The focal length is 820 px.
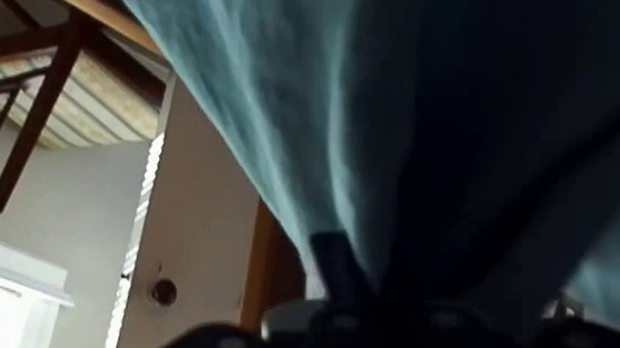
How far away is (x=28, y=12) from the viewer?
213.6 centimetres

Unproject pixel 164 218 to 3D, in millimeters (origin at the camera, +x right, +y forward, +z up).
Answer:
(-333, 1830, -101)

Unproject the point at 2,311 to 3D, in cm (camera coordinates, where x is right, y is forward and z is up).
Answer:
(-83.0, 212.0, -37.4)

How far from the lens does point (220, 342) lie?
118 mm

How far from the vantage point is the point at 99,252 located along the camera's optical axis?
2.286 meters

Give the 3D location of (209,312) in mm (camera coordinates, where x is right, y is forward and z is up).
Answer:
(-224, 1794, -309)

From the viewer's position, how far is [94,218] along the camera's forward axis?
229.4 centimetres

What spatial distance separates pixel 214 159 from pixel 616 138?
69.84 inches

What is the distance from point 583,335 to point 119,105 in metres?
1.947

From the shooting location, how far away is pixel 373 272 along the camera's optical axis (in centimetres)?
14.7

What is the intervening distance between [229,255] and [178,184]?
0.666ft

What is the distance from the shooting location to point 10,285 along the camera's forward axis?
2086mm

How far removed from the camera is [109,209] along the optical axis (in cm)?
233.2

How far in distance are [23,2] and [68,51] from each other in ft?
1.692

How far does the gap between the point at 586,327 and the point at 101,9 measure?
1.852 feet

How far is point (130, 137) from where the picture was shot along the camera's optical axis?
2183mm

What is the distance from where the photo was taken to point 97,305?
7.388ft
